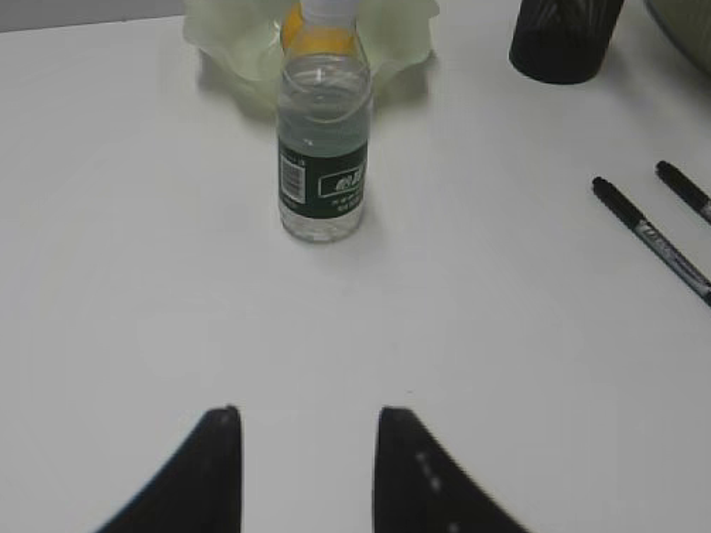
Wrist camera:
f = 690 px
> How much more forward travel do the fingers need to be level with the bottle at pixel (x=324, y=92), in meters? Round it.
about 0.30 meters
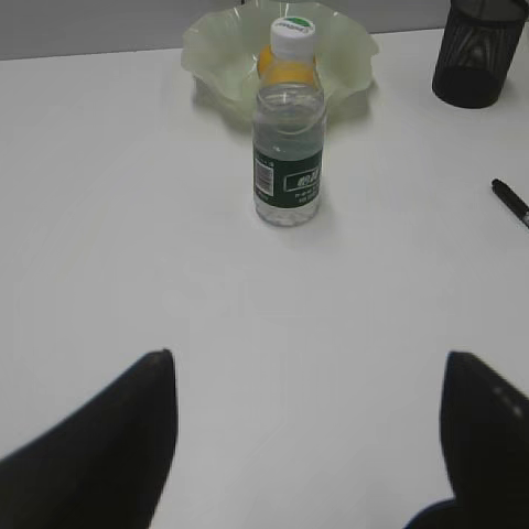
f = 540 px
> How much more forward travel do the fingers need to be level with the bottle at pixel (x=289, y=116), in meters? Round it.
about 0.31 meters
